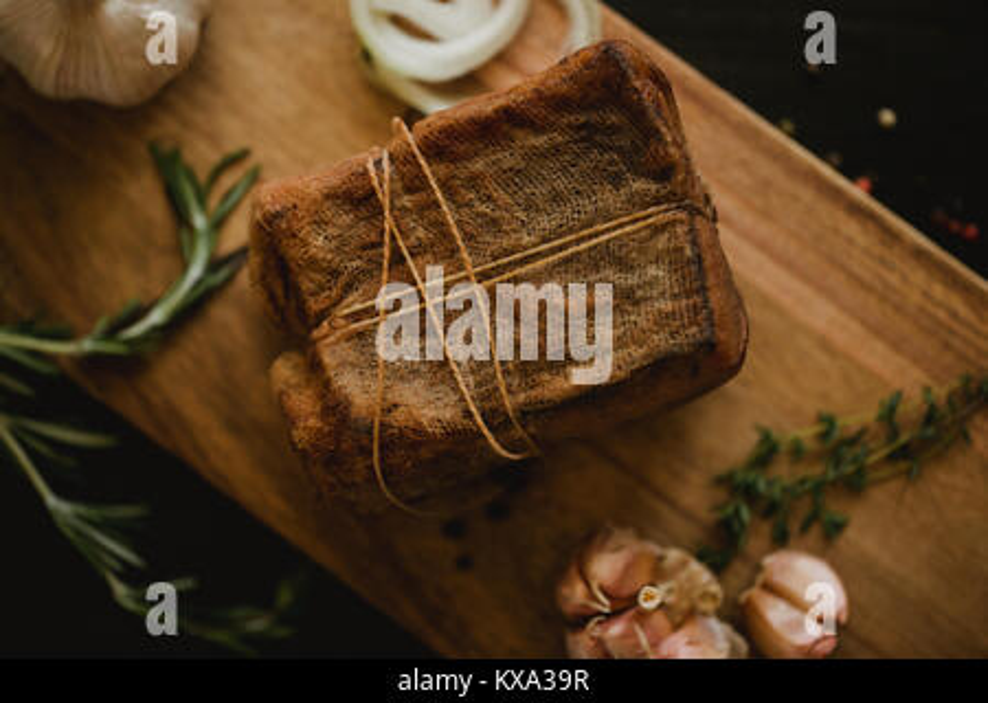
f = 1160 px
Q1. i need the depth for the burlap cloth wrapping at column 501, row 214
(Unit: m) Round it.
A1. 0.31 m

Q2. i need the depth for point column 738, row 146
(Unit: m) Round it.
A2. 0.36 m

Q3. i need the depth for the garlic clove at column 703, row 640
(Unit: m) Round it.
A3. 0.34 m

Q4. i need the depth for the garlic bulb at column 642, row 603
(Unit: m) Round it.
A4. 0.33 m

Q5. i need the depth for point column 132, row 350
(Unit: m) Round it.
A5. 0.36 m

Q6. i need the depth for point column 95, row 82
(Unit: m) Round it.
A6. 0.35 m

